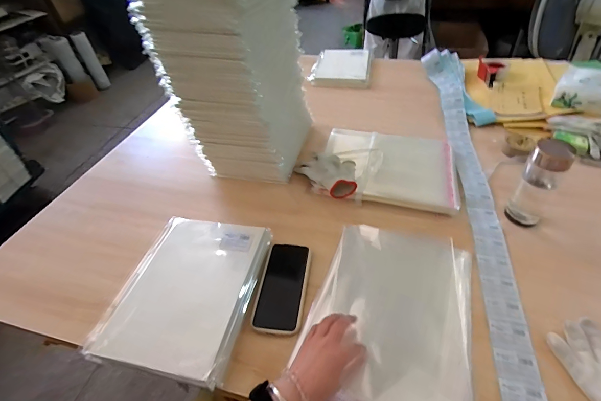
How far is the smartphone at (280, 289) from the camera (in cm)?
57.9
